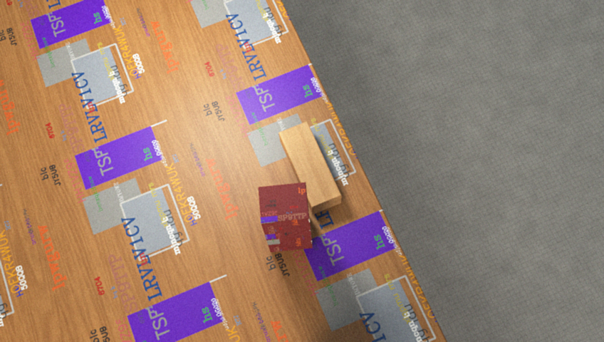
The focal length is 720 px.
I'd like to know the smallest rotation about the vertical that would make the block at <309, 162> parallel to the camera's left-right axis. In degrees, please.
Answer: 67 deg
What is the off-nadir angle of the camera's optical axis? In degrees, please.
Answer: 21 deg
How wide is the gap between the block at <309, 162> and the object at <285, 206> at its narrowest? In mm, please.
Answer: 5 mm
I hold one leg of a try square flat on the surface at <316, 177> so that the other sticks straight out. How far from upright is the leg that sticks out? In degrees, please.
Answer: 0 deg
